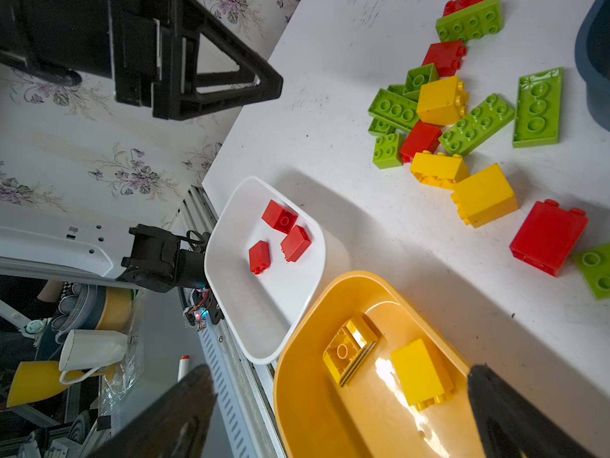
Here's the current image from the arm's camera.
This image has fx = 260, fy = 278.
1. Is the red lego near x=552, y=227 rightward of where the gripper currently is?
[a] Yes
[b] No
[a]
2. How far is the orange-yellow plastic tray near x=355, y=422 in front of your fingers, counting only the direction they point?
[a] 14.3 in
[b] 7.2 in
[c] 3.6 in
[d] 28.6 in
[c]
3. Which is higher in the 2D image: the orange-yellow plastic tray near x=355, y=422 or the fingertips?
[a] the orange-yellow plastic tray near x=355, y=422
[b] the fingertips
[b]
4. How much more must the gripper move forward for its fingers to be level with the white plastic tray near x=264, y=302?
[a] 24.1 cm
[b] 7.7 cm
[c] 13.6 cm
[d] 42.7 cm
[a]
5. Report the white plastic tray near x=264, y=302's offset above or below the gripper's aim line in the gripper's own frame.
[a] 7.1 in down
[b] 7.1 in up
[a]
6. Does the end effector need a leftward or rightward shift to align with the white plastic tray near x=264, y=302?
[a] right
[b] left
[b]
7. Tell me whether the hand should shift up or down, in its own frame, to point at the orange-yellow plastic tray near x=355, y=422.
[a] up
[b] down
[b]
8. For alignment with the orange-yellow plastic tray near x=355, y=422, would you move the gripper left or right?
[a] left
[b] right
[b]
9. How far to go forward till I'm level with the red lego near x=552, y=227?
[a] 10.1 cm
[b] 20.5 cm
[a]
